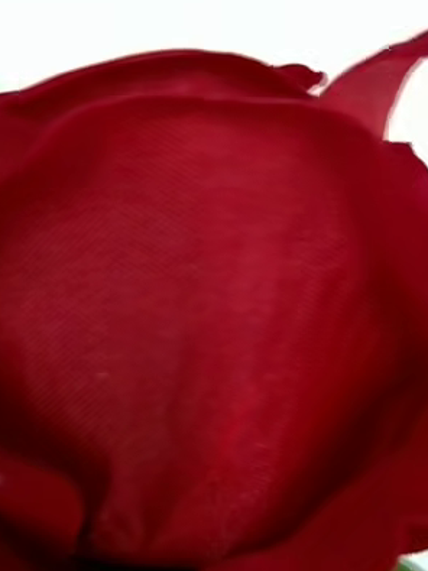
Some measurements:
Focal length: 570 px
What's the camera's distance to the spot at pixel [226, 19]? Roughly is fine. About 179 mm
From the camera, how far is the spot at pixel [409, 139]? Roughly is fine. About 184 mm
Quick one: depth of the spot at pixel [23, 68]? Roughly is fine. About 173 mm
